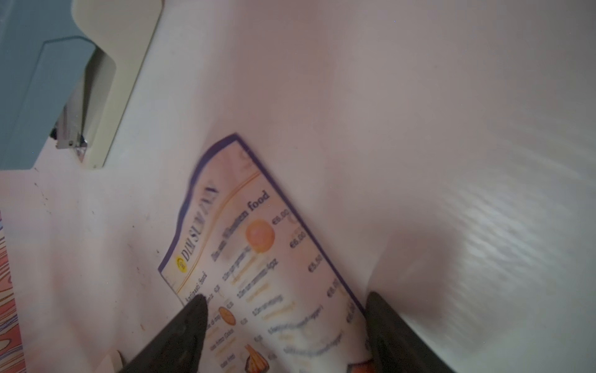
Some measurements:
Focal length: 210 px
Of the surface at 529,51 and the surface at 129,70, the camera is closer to the surface at 529,51.
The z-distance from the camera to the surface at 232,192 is 4.6 inches.
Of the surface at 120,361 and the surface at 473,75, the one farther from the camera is the surface at 120,361.
